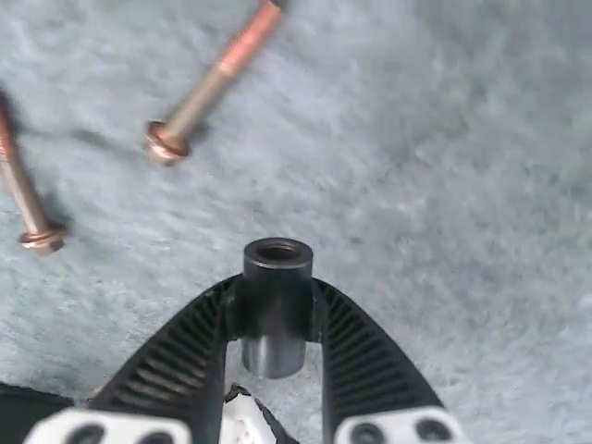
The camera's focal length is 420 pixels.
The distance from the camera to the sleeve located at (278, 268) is 10 cm.
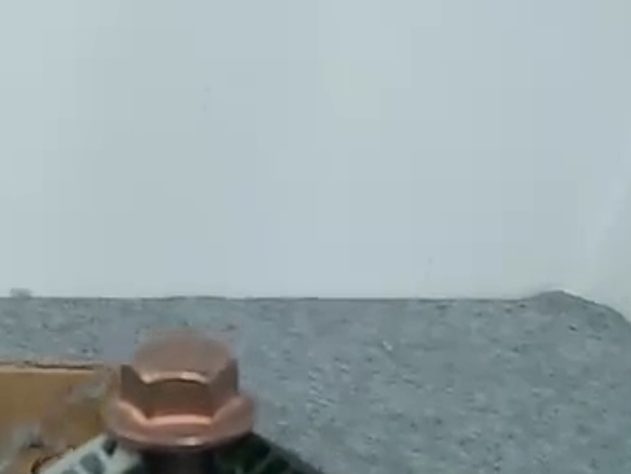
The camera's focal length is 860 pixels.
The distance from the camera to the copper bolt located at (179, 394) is 11 cm.
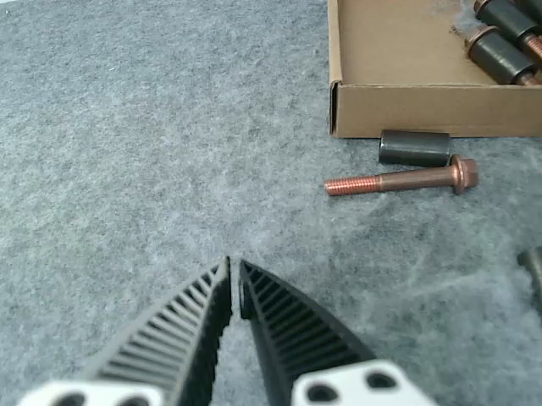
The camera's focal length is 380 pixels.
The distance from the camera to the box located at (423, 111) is 20 cm.
